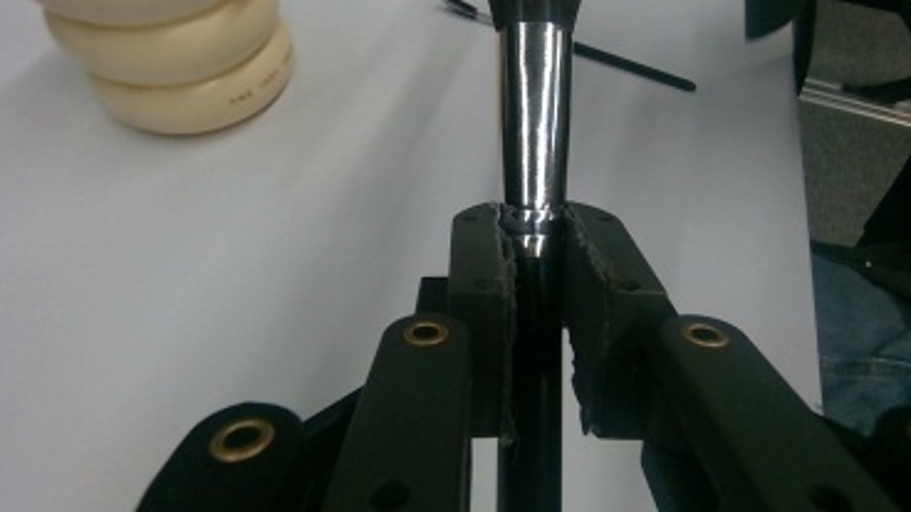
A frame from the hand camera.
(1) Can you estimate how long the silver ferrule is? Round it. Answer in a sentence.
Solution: I'd put the silver ferrule at 4 cm.
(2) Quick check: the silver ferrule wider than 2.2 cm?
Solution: No.
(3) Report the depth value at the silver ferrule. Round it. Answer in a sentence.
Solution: It's 9 cm away.
